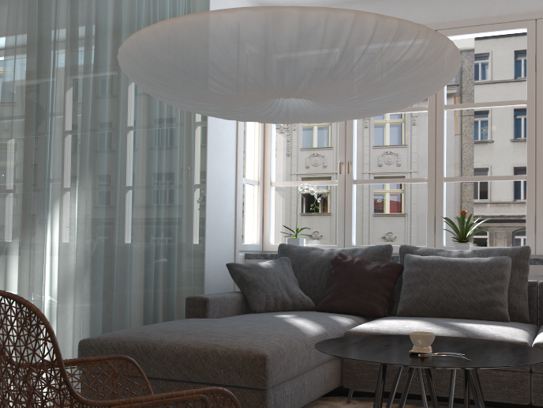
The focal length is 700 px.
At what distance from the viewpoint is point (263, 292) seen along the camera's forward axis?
440 centimetres

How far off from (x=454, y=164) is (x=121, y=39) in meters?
58.1

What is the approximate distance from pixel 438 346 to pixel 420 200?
59.6 metres

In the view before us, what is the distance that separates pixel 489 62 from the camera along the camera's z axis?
195ft

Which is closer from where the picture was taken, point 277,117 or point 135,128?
point 277,117

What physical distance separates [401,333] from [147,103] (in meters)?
1.96

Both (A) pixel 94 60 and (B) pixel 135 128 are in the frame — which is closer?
(A) pixel 94 60

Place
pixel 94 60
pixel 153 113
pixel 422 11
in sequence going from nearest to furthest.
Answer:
1. pixel 94 60
2. pixel 153 113
3. pixel 422 11

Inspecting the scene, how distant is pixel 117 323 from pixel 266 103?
5.06ft

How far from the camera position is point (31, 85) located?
10.7ft

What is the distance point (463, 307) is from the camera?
13.5 feet

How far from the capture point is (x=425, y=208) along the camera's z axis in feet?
199

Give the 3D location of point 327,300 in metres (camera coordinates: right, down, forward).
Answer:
(0.36, 0.62, 4.44)

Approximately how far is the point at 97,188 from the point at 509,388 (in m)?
2.32

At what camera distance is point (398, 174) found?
62.0 meters

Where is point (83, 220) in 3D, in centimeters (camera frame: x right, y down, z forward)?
(-96, 8, 358)

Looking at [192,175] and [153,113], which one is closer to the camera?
[153,113]

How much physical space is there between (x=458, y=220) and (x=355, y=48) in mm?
2764

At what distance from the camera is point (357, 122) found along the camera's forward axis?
6422 cm

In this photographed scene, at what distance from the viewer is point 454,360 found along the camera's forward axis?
2.26 meters

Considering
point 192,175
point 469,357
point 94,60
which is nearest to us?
point 469,357

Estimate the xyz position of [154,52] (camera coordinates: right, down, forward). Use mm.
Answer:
(-438, -564, 2634)

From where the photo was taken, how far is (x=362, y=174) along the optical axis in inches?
2508
